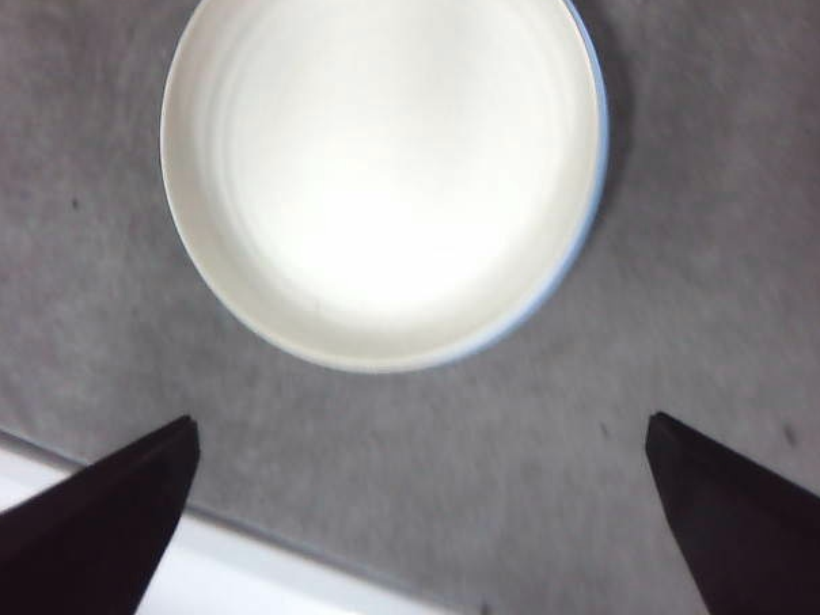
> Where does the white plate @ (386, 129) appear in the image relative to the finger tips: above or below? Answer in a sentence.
In the image, the white plate @ (386, 129) is above the finger tips.
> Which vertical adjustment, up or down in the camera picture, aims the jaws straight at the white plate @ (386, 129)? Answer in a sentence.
In the wrist camera image, pointing straight at the white plate @ (386, 129) requires the gripper to move up.
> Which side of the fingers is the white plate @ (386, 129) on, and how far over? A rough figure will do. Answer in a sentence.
I need to move sideways to line up with the white plate @ (386, 129), and the move is 2 cm to the left.
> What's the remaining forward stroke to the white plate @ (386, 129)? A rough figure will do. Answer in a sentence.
To be level with the white plate @ (386, 129), the gripper must still advance 20 cm.
